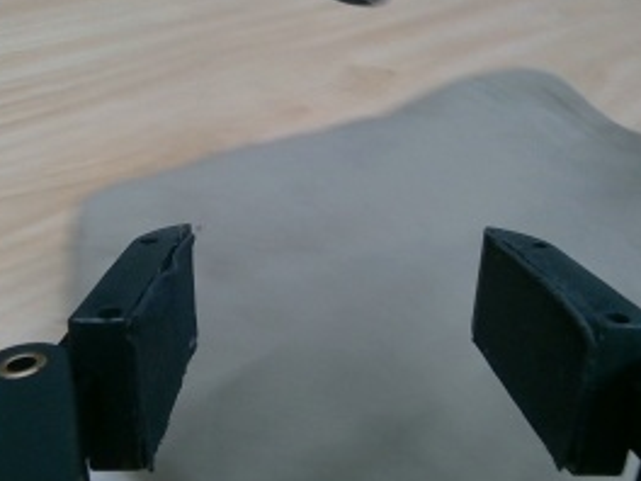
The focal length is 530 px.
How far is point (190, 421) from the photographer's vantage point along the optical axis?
165 mm

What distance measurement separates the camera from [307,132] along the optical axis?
0.862ft

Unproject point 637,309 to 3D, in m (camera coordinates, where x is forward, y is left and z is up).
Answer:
(0.076, -0.044, -0.010)

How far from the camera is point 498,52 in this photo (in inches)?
13.67

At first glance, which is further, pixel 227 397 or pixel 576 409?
pixel 227 397

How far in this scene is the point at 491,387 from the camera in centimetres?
18.9

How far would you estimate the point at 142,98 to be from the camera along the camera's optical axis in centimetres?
25.6

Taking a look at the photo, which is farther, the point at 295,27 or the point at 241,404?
the point at 295,27

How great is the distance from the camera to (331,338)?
191 mm

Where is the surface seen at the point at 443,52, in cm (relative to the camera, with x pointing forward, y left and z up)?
(33.4, -7.6, 11.8)

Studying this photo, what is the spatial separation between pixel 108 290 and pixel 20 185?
16.3cm

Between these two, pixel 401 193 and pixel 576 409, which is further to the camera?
pixel 401 193

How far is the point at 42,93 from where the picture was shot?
0.245 metres

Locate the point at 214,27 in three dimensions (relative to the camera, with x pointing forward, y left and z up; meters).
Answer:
(0.308, 0.063, 0.126)

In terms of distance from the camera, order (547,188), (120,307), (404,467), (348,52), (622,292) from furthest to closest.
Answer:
(348,52)
(547,188)
(622,292)
(404,467)
(120,307)

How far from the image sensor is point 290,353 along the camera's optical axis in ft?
0.606

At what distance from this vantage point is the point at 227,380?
0.175 meters

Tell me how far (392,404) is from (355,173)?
4.39 inches

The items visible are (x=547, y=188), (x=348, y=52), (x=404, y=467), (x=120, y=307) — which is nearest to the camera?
(x=120, y=307)

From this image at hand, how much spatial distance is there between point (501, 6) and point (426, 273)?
0.876 ft

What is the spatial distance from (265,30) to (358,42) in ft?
0.187

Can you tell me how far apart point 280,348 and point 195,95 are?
145 mm

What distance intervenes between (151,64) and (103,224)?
0.369 feet
